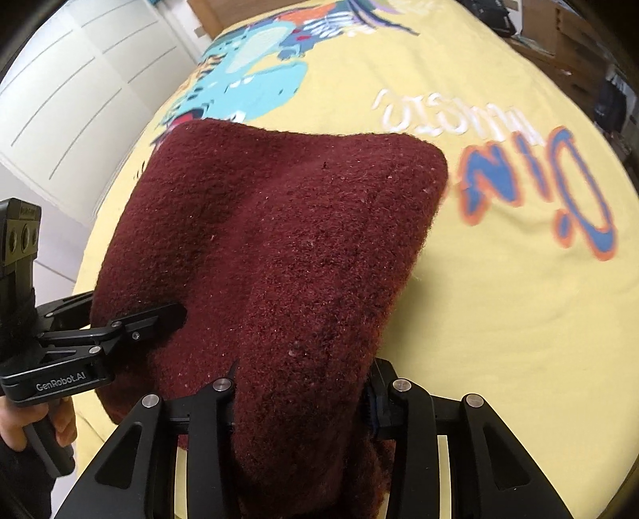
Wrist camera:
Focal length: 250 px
| range to the spot at pixel (297, 108) | 353mm |
| depth at the spot at pixel (489, 317) | 171mm |
| which nearer the spot at pixel (191, 117) vs the spot at pixel (207, 174) | the spot at pixel (207, 174) |
| Euclidean the spot at pixel (158, 181)–the spot at pixel (513, 297) | 297mm |
